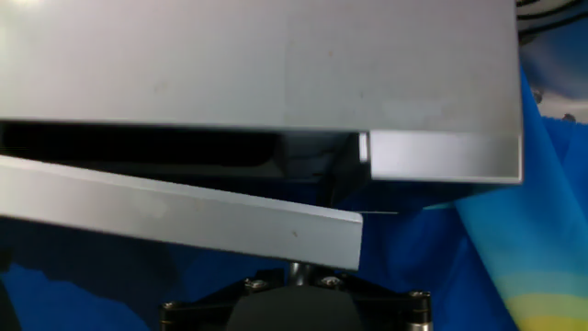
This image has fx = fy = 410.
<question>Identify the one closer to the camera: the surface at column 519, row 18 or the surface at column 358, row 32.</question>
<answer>Pretty sure it's the surface at column 358, row 32.</answer>
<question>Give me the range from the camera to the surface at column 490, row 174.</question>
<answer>Looks like 8.1 inches.</answer>
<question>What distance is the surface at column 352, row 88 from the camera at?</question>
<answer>Around 8.3 inches.</answer>
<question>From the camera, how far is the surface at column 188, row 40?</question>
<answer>Maybe 8.3 inches.</answer>
